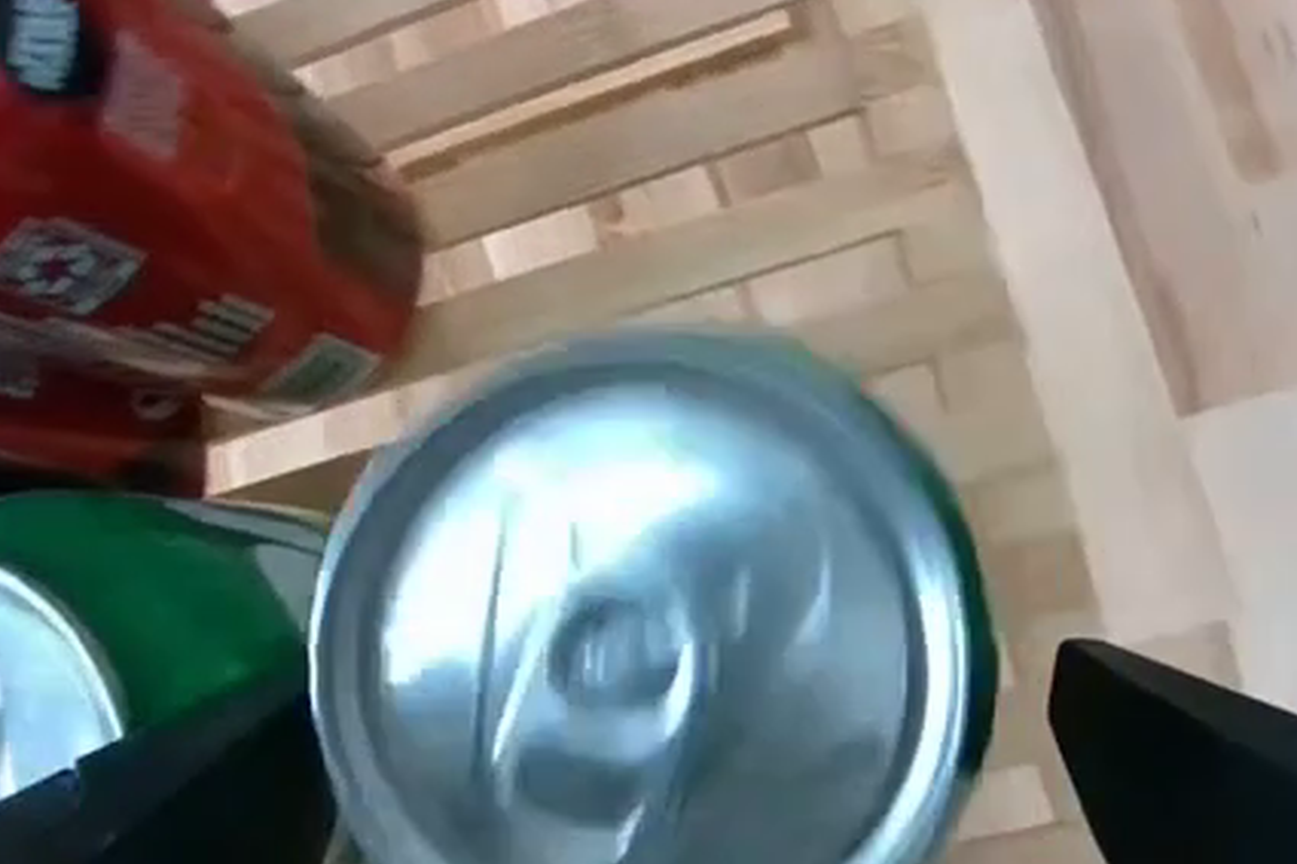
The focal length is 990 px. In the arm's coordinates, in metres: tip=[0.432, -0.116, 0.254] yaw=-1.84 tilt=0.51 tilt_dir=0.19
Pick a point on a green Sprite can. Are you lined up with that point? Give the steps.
Green Sprite can: at (648, 645)
Where the gripper would land: (714, 690)
Offset right in the image: about -0.001 m
Offset up in the image: about 0.006 m
Image right, in the arm's axes = (cos(yaw), sin(yaw)) = (cos(-1.84), sin(-1.84)) = (-0.266, -0.964)
Image up, in the arm's axes = (-sin(yaw), cos(yaw)) = (0.964, -0.266)
Move = offset right * image right + offset up * image up = -0.001 * (-0.266, -0.964) + 0.006 * (0.964, -0.266) = (0.006, -0.001) m
Target = tip + move = (0.432, -0.116) + (0.006, -0.001) = (0.438, -0.117) m
Length of the move = sqrt(0.006^2 + (-0.001)^2) = 0.006 m
Lined up (within 0.02 m)? 0.006 < 0.02, so yes
